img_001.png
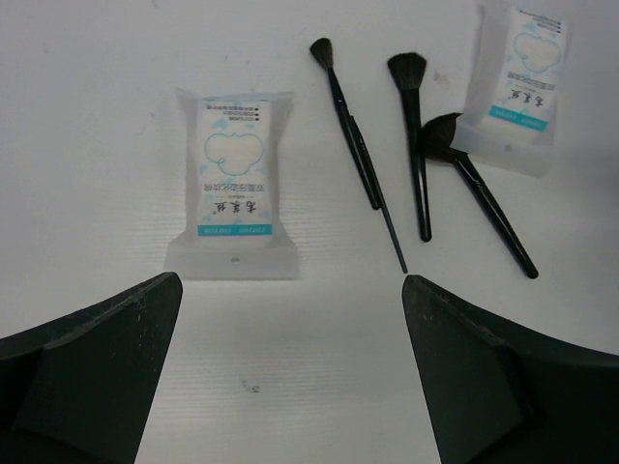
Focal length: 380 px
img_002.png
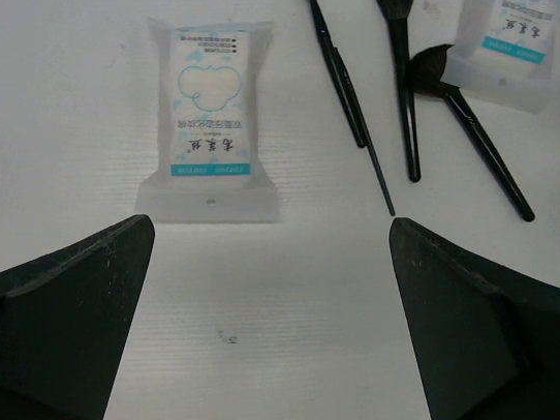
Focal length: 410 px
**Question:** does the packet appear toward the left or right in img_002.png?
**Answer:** right

